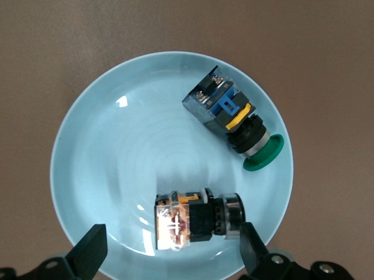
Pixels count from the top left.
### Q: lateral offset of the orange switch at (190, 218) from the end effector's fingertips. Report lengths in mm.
About 11 millimetres to the right, I think.

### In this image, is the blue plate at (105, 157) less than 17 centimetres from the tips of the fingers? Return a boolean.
True

